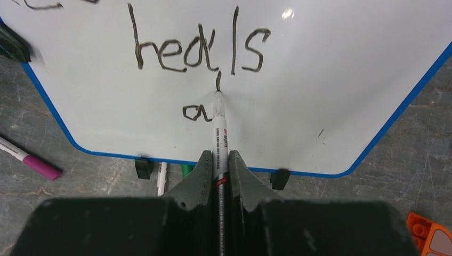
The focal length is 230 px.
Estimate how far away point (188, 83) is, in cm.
17.5
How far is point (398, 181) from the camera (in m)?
0.286
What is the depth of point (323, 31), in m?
0.139
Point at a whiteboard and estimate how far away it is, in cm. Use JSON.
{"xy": [327, 64], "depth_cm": 15.5}
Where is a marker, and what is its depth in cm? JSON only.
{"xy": [30, 160], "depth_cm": 25.9}
